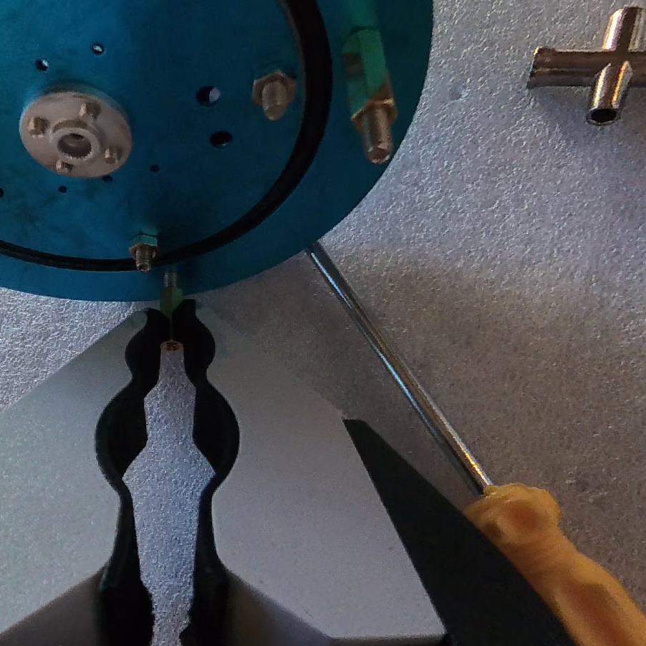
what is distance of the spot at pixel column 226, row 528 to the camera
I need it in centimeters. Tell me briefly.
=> 7.4 cm or so.
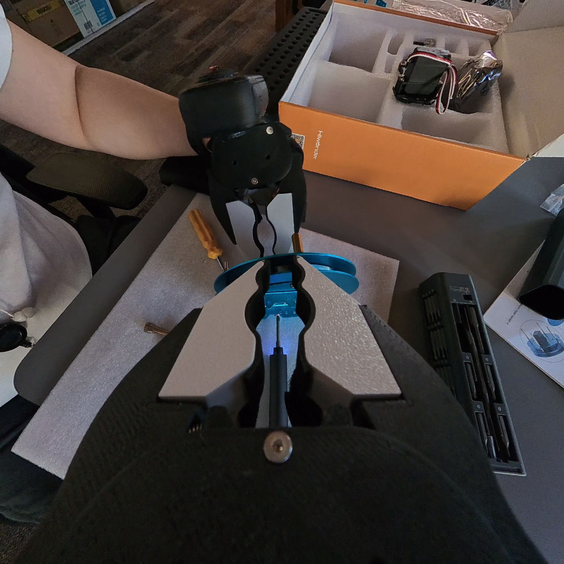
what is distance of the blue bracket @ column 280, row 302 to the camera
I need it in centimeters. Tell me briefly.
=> 20.0 cm or so.
